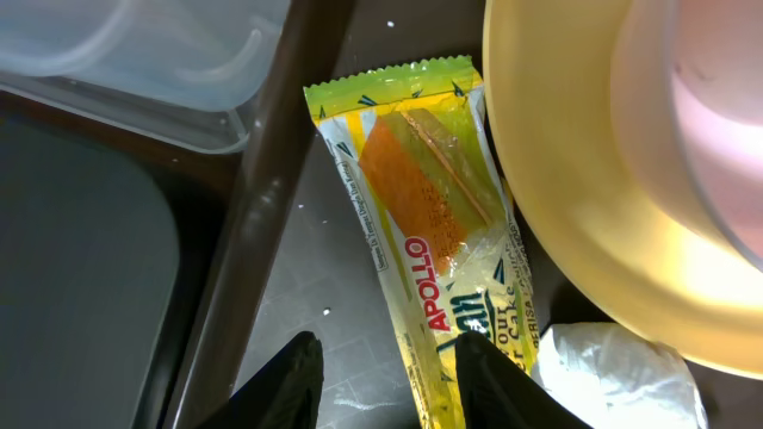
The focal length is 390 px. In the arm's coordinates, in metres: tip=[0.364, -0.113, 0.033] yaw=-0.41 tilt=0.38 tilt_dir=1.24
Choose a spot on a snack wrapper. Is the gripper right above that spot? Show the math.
Snack wrapper: pixel (398, 114)
Going straight down, the gripper lands at: (384, 310)
Offset right in the picture ≈ 0.003 m
Offset up in the picture ≈ 0.063 m
Picture right, in the arm's axes = (cos(yaw), sin(yaw)) = (cos(-0.41), sin(-0.41)) = (0.917, -0.399)
Picture up, in the arm's axes = (-sin(yaw), cos(yaw)) = (0.399, 0.917)
Move = offset right × picture right + offset up × picture up = 0.003 × (0.917, -0.399) + 0.063 × (0.399, 0.917) = (0.028, 0.057) m
Target = tip + move = (0.364, -0.113) + (0.028, 0.057) = (0.392, -0.056) m
Distance to move = √(0.028² + 0.057²) = 0.064 m
Lined up (within 0.02 m)? 0.064 ≥ 0.02, so no
